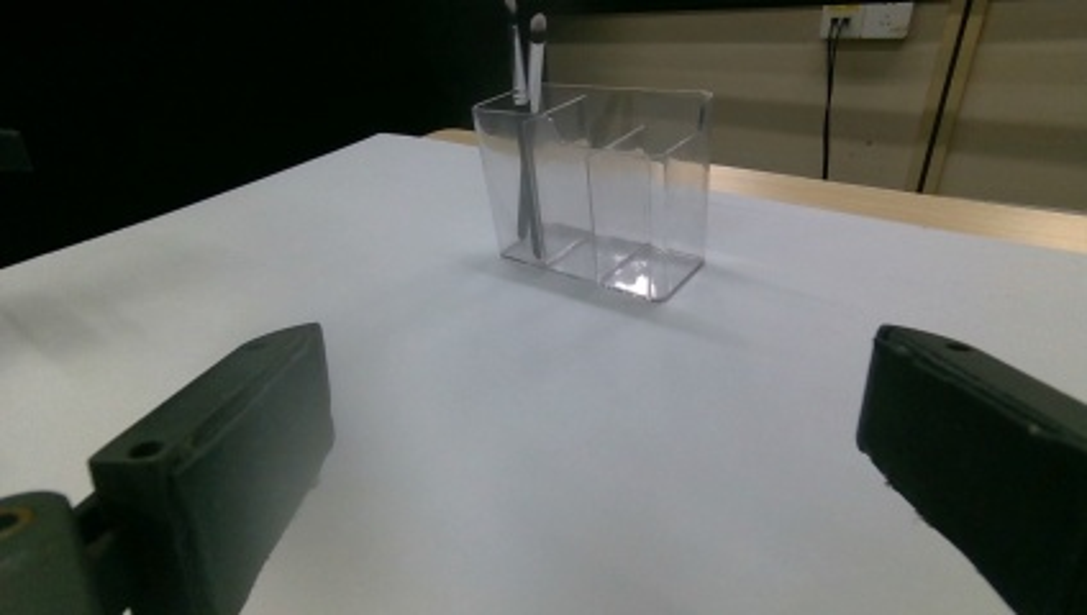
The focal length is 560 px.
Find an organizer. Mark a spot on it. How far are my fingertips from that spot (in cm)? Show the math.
Where the fingertips would meet: pixel (586, 338), depth ≈ 11.2 cm
Organizer: pixel (596, 193), depth ≈ 29.6 cm
Forward = object depth - fingertip depth = 29.6 - 11.2 = 18.4 cm
Right of the fingertips ≈ 2.0 cm
Down from the fingertips ≈ -6.6 cm
Total distance = √(forward² + right² + down²) = √(18.4² + 2.0² + (-6.6)²) = 19.6 cm
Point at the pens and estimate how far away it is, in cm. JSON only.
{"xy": [526, 142], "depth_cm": 30.9}
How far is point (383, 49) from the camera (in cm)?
102.9
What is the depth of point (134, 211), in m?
0.781
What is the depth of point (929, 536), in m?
0.180
